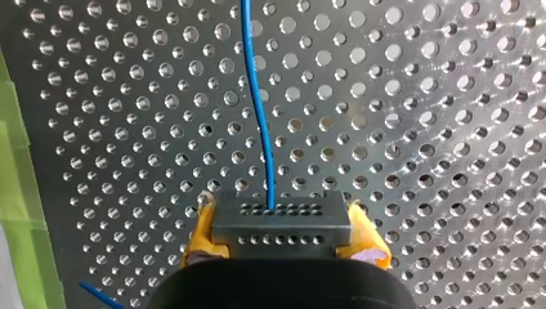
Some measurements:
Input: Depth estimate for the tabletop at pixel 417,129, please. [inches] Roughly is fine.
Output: Around 9 in
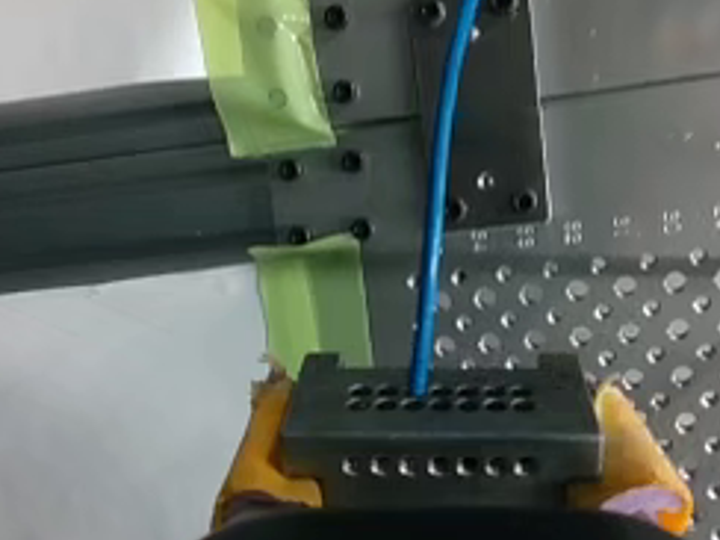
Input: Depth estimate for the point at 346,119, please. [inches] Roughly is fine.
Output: Around 15 in
